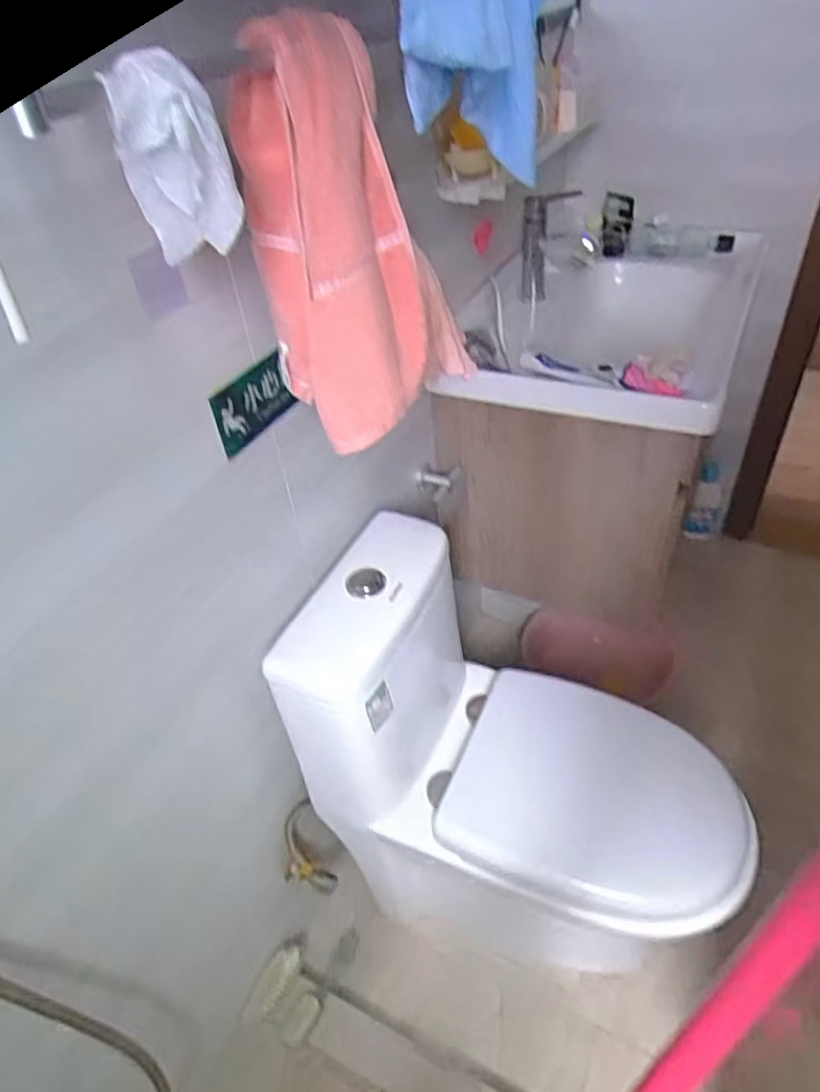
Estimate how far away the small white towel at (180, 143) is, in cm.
45.3
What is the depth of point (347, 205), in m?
0.550
